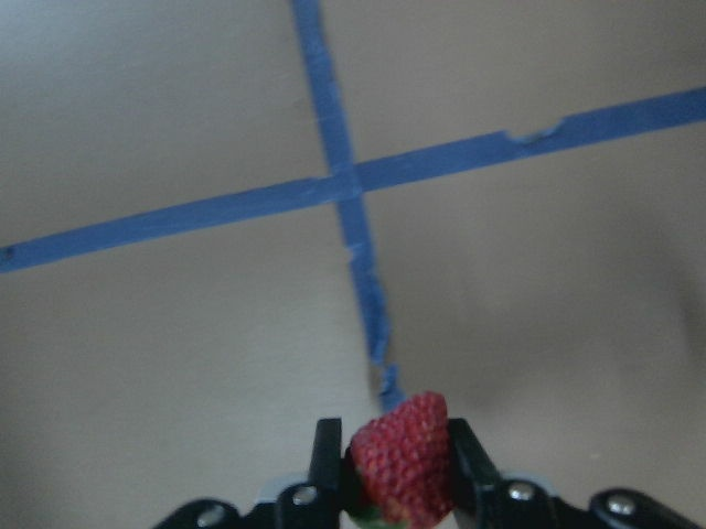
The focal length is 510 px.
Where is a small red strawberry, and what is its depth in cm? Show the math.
Pixel: (400, 456)
Edges: (353, 460), (449, 460)
Size in the image = 449 - 353 = 96 px
Physical size ≈ 2.5 cm
Depth = focal length · physical size / size in the image = 510 · 2.5 / 96 = 13.3 cm
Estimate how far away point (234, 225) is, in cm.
18.2
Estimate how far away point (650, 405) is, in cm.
16.3
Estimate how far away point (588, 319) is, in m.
0.164
